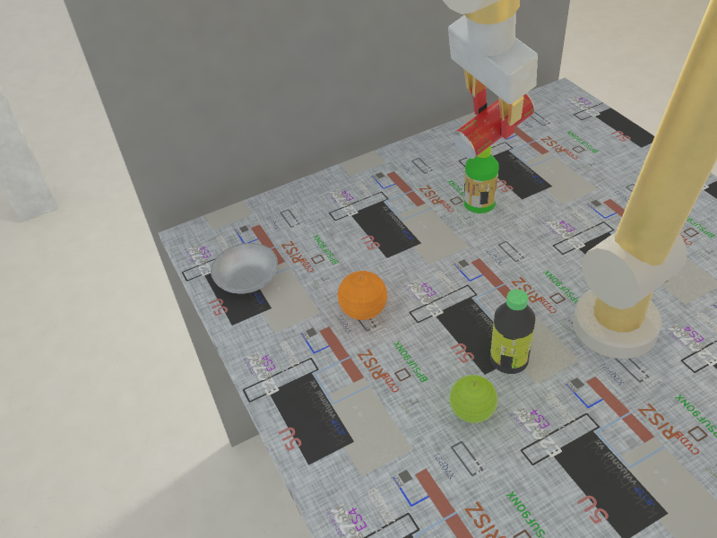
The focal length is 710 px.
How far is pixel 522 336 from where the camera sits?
1.050 meters

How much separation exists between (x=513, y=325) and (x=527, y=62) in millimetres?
372

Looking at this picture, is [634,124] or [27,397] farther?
[27,397]

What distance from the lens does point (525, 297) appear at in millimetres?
1029

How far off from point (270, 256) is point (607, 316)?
1.945 ft

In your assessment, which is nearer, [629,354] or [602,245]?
[602,245]

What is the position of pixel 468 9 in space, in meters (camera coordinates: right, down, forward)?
(0.135, -0.320, 0.877)

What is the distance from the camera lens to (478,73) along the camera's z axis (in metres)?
1.040

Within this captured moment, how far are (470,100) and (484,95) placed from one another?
1.714 feet

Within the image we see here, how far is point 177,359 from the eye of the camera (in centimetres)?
227.4

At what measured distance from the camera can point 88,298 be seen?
2494 mm

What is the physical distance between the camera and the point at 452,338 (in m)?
1.172

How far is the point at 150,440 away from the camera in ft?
6.787

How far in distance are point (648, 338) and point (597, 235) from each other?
10.86 inches

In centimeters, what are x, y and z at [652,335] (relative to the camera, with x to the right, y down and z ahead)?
(45.7, 10.4, 110.4)

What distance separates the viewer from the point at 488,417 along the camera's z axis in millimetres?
1030

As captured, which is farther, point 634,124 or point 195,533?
point 195,533

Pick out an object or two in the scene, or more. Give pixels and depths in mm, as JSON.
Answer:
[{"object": "bottle", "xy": [513, 334], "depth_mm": 1045}, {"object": "can", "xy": [486, 128], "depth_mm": 1131}, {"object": "bowl", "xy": [244, 267], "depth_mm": 1318}]
